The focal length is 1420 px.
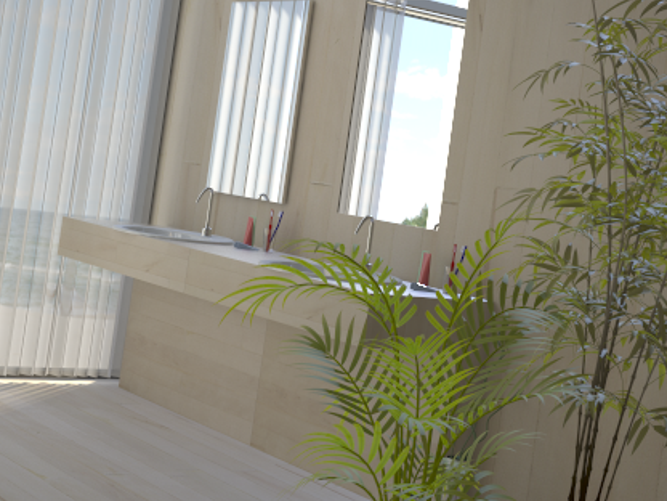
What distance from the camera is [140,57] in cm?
676

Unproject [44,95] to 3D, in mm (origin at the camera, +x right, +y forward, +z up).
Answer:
(-1309, 6516, 707)

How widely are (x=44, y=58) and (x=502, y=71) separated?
2.48m

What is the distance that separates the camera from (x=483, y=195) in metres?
5.00

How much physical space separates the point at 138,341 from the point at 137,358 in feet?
0.27

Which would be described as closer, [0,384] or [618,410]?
[618,410]

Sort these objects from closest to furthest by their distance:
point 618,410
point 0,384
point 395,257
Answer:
1. point 618,410
2. point 395,257
3. point 0,384

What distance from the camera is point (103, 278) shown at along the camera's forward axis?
685 centimetres

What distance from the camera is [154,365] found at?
658 cm

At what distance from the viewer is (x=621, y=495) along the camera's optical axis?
4.36 m

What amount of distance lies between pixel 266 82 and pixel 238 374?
4.15 feet

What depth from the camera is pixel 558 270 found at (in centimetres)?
359

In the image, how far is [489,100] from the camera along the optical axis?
5.00m

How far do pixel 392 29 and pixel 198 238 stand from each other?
4.47 ft

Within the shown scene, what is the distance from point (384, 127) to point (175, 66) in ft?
5.84

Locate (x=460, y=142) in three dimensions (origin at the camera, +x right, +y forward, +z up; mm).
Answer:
(462, 5116, 392)

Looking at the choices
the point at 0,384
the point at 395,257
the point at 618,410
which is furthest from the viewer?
the point at 0,384

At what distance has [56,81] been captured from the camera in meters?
6.55

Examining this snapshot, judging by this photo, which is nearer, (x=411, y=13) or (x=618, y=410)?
(x=618, y=410)

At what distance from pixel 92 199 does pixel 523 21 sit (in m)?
2.64

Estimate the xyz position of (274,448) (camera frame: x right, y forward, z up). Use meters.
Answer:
(-0.23, 5.71, -0.77)

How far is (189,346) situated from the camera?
20.8 ft
